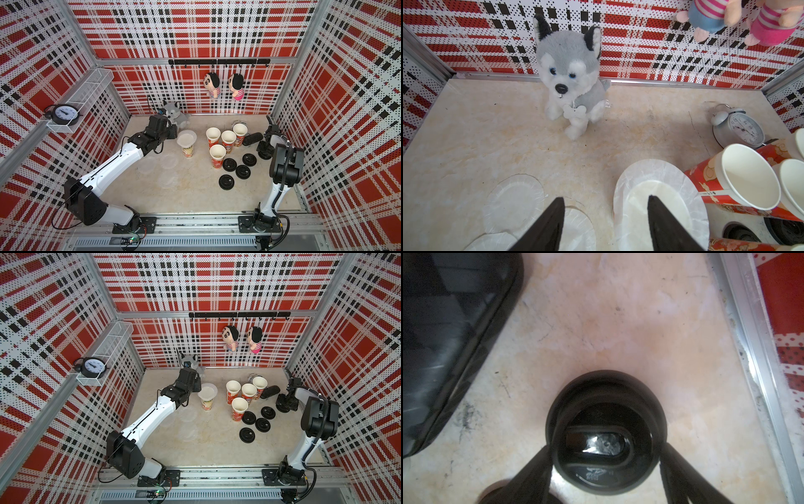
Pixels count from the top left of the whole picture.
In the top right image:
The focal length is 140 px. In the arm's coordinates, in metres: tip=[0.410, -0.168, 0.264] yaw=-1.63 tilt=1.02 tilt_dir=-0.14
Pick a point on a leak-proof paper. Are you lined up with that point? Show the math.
Leak-proof paper: at (646, 173)
Where the gripper would land if it went straight down: (591, 211)
Error right in the picture ≈ 0.065 m
Error up in the picture ≈ 0.039 m
Picture right, in the arm's axes = (cos(yaw), sin(yaw)) = (cos(-1.63), sin(-1.63)) = (-0.059, -0.998)
Picture up, in the arm's axes = (-sin(yaw), cos(yaw)) = (0.998, -0.059)
Move = error right × picture right + error up × picture up = 0.065 × (-0.059, -0.998) + 0.039 × (0.998, -0.059) = (0.035, -0.067) m
New position = tip + move = (0.410, -0.168) + (0.035, -0.067) = (0.445, -0.235) m
Length of the move = √(0.035² + (-0.067)²) = 0.076 m
Lined up (within 0.02 m)? 0.076 ≥ 0.02, so no
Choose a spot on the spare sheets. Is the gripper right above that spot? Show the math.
Spare sheets: at (514, 200)
Where the gripper would land if it went straight down: (591, 211)
Error right in the picture ≈ -0.168 m
Error up in the picture ≈ 0.020 m
Picture right, in the arm's axes = (cos(yaw), sin(yaw)) = (cos(-1.63), sin(-1.63)) = (-0.059, -0.998)
Picture up, in the arm's axes = (-sin(yaw), cos(yaw)) = (0.998, -0.059)
Move = error right × picture right + error up × picture up = -0.168 × (-0.059, -0.998) + 0.020 × (0.998, -0.059) = (0.030, 0.166) m
New position = tip + move = (0.410, -0.168) + (0.030, 0.166) = (0.440, -0.002) m
Length of the move = √(0.030² + 0.166²) = 0.169 m
Lined up (within 0.02 m)? 0.169 ≥ 0.02, so no
